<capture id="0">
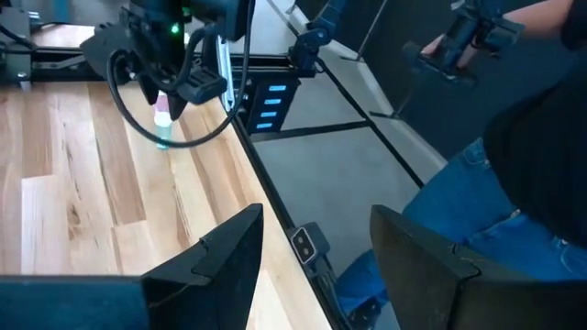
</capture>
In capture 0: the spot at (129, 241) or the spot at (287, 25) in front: the spot at (129, 241)
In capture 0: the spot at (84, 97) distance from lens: 50.5 cm
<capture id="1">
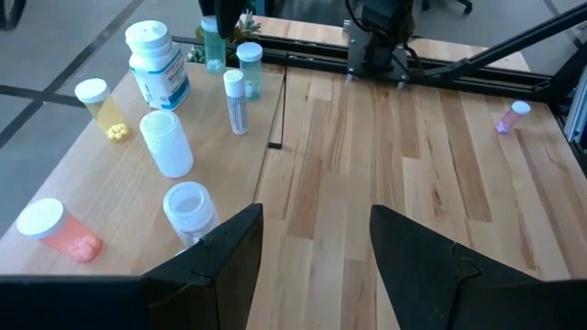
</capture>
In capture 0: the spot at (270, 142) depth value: 175.6 cm
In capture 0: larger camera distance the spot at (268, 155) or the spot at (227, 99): the spot at (268, 155)
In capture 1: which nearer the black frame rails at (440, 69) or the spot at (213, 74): the spot at (213, 74)
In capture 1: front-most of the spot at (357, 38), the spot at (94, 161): the spot at (94, 161)
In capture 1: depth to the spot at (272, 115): 34.4 cm
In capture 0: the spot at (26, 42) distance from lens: 48.7 cm
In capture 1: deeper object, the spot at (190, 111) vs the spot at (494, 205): the spot at (494, 205)
